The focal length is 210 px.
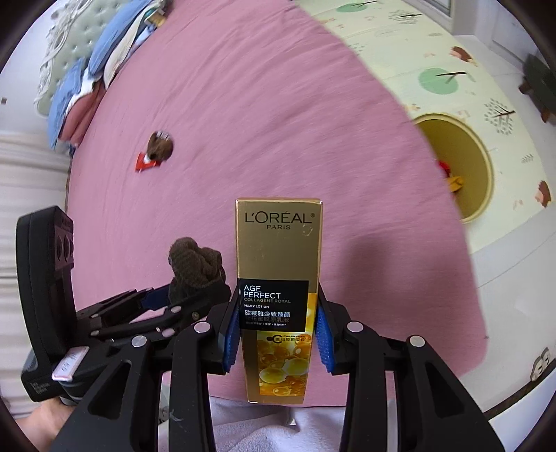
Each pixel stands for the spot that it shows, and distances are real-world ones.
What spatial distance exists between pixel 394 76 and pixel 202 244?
94.6cm

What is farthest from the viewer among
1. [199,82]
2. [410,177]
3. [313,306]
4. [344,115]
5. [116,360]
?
[199,82]

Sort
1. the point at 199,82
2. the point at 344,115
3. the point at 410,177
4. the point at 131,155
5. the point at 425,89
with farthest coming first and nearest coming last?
the point at 425,89 → the point at 131,155 → the point at 199,82 → the point at 344,115 → the point at 410,177

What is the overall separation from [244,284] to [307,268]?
3.1 centimetres

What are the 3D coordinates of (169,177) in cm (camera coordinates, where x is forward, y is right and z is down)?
(35.7, -20.2, -10.5)

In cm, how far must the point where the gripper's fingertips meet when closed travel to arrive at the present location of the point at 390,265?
13.3

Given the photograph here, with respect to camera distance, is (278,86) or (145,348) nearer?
(145,348)

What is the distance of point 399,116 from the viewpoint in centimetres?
20.1

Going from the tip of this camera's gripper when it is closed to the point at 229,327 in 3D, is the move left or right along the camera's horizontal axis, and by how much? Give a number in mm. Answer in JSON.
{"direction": "left", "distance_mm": 21}

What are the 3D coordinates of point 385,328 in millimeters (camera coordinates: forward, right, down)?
(189, 115, 99)

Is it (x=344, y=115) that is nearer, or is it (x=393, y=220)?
(x=393, y=220)

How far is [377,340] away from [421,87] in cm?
96.5

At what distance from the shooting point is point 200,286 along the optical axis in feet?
0.491

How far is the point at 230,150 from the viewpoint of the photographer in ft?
0.957

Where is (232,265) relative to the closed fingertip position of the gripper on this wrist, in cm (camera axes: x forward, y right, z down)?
(15.0, -5.9, 0.6)

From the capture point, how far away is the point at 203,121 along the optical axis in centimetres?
32.5

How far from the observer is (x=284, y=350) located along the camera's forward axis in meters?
0.104

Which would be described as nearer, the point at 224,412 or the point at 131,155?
the point at 224,412

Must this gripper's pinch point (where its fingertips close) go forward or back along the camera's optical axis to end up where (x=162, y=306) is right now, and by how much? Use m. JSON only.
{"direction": "forward", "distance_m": 0.034}

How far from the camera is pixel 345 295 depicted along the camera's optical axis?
213 mm

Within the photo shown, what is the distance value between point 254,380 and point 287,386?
0.067ft

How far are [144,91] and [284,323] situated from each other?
2.486 ft

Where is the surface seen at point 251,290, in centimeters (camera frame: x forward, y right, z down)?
(10.1, -1.2, 2.7)

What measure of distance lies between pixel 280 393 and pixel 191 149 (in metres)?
0.367

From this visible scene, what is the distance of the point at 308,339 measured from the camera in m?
0.102

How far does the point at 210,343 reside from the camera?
74 millimetres

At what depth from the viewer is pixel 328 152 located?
23.2cm
